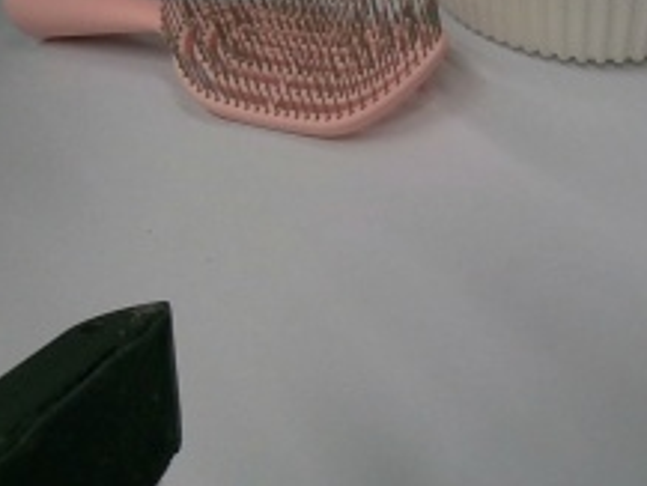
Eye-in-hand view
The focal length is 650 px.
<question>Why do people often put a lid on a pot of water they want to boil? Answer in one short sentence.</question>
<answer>The lid traps heat and steam, so the water boils sooner.</answer>
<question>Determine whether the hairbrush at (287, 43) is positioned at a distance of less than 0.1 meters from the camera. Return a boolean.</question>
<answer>false</answer>
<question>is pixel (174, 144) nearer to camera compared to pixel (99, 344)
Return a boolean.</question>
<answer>false</answer>
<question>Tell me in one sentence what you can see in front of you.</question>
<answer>A pink hairbrush lies bristles-up on a pale grey-white surface, with part of a ridged cream-coloured object at the top right and a dark gripper finger at the lower left.</answer>
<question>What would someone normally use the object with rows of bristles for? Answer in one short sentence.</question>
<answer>It is normally used for brushing and detangling hair.</answer>
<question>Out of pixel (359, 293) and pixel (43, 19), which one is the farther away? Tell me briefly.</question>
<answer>Pixel (43, 19), I'd say.</answer>
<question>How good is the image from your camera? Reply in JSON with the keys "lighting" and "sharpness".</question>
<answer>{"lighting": "dim and soft", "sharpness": "slightly blurry"}</answer>
